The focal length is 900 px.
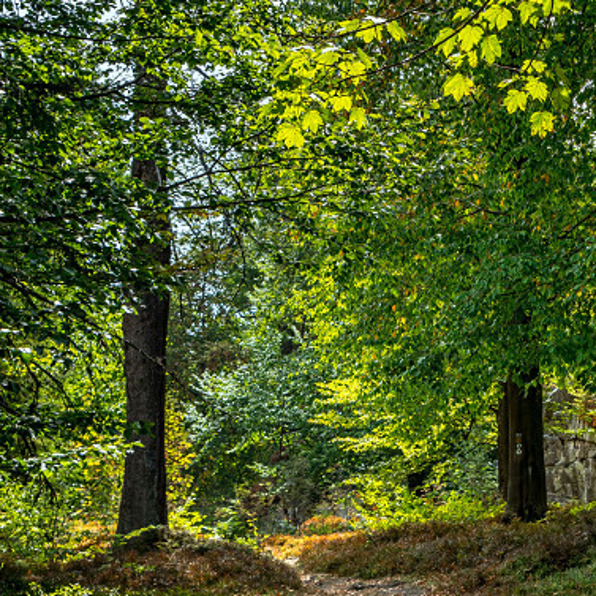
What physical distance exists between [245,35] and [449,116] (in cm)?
446

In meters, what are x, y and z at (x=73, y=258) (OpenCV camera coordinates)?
(-1.79, -0.32, 7.67)

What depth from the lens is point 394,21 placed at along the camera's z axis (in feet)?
14.0

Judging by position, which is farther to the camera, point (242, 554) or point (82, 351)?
point (242, 554)

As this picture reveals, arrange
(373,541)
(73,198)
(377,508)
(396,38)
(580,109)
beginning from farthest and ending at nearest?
(377,508) → (373,541) → (580,109) → (73,198) → (396,38)

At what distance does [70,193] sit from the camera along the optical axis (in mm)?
7842

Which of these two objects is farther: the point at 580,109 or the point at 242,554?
the point at 242,554

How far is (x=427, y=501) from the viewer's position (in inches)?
974

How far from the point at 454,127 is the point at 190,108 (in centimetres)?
507

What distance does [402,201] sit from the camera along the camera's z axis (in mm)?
12318

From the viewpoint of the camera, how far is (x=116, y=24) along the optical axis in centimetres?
892

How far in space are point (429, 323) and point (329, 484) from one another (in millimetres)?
20573

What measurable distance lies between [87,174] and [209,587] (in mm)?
6595

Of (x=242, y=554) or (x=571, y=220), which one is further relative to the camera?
(x=242, y=554)

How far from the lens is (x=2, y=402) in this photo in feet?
28.3

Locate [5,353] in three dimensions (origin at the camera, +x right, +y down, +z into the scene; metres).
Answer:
(-2.49, 0.48, 8.28)

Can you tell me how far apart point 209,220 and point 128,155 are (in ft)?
4.85

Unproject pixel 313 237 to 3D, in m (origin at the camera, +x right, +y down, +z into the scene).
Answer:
(0.22, -0.72, 10.97)

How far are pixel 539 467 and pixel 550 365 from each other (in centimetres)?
620

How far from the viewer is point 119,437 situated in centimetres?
920

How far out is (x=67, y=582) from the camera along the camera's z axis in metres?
10.4

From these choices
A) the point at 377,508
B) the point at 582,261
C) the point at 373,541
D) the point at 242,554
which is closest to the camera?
the point at 582,261

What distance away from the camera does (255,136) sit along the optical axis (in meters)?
9.31
